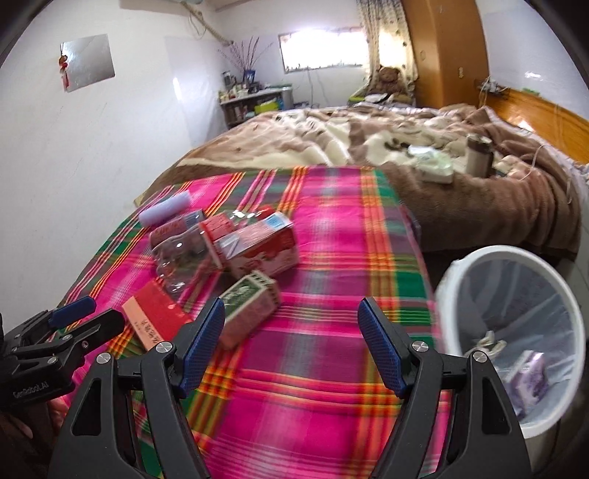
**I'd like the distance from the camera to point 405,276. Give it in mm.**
208 millimeters.

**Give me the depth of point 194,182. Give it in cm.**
49.8 centimeters.

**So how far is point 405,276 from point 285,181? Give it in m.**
0.282 meters.

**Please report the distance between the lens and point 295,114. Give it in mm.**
1295 millimeters.

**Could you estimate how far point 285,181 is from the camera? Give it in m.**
0.412 meters.

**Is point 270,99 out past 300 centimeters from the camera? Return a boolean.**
False

